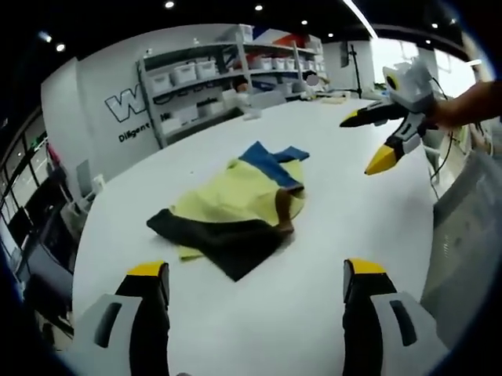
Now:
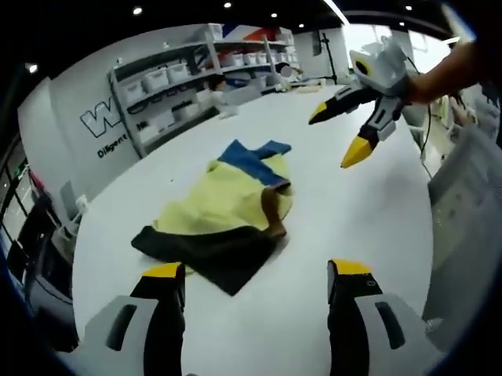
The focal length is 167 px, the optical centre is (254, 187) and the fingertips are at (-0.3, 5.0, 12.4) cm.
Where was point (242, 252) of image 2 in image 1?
[251, 243]
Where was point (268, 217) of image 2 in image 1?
[279, 215]
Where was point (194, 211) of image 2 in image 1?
[212, 201]
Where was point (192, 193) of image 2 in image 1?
[211, 185]
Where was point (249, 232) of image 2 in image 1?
[259, 225]
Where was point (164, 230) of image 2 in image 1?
[180, 215]
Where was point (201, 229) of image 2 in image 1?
[217, 217]
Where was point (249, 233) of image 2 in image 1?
[258, 227]
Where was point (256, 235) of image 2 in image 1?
[266, 229]
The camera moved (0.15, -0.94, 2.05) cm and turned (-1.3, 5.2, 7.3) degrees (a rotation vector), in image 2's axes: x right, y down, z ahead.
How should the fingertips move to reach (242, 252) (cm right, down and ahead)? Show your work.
Match in image 1: (251, 243)
Lens distortion: too large to triangulate
Depth by eye ≈ 19.9 cm
Right of the camera ≈ -1.4 cm
Down from the camera ≈ 8.2 cm
From the fingertips = (right, down, depth) − fingertips = (-1.4, 8.2, 19.9) − (-0.3, 5.0, 12.4) = (-1.1, 3.2, 7.5) cm
Would the fingertips close on that exact spot? no
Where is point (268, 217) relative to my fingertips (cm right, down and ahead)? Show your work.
Match in image 1: (279, 215)
Lens distortion: small
Corrected for the turn = (279, 215) rotated by (1.3, -5.2, -7.3) degrees = (267, 208)
Shift in y = 208 − 217 = -9 px, too small to triangulate
Depth by eye ≈ 23.9 cm
Right of the camera = (x − centre x) × depth ÷ focal length = (268 − 254) × 23.9 ÷ 167 = 2.0 cm
Down from the camera = (y − centre y) × depth ÷ focal length = (217 − 187) × 23.9 ÷ 167 = 4.3 cm
From the fingertips = (right, down, depth) − fingertips = (2.0, 4.3, 23.9) − (-0.3, 5.0, 12.4) = (2.3, -0.7, 11.5) cm
Would the fingertips close on that exact spot? no
